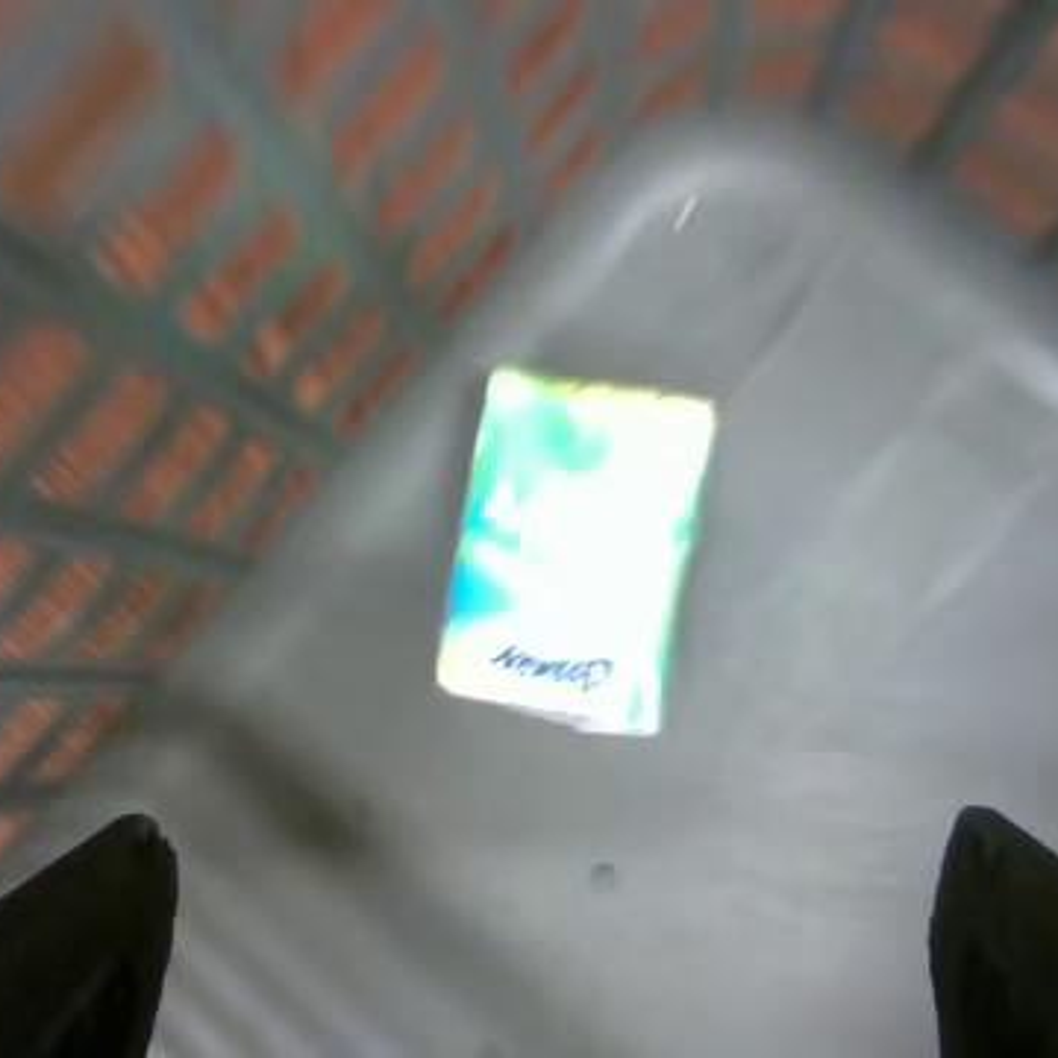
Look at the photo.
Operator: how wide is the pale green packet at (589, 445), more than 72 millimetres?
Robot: No
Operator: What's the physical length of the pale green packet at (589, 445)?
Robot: 76 millimetres
